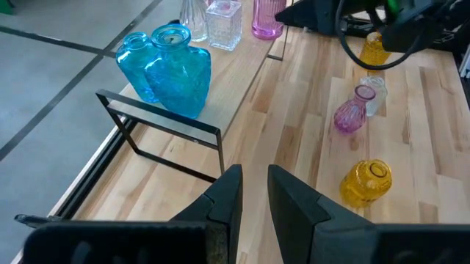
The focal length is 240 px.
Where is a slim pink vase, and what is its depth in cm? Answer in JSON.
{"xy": [349, 117], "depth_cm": 47.6}
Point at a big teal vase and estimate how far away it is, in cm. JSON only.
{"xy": [177, 70], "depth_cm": 28.4}
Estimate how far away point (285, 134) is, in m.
0.519
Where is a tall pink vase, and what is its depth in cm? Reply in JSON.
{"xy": [266, 28], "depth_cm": 45.5}
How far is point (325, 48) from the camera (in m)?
0.689
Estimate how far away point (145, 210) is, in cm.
42.7
